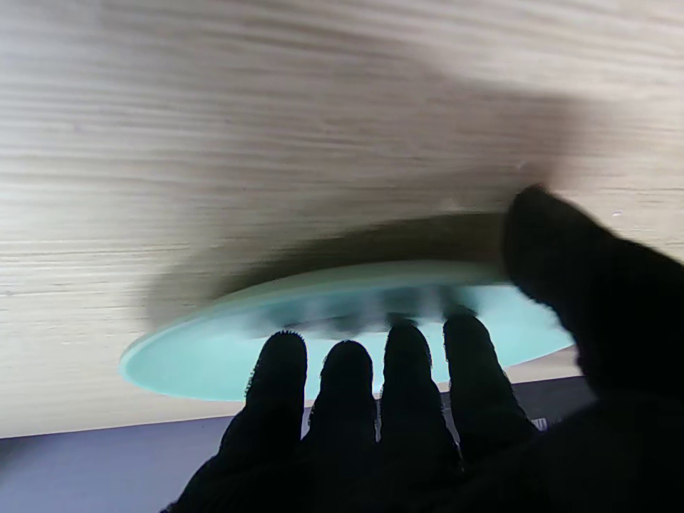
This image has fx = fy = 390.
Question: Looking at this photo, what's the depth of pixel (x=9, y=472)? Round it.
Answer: Estimated at 17 inches.

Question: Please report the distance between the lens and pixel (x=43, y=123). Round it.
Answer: About 3 inches.

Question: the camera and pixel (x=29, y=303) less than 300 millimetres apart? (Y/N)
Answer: Y

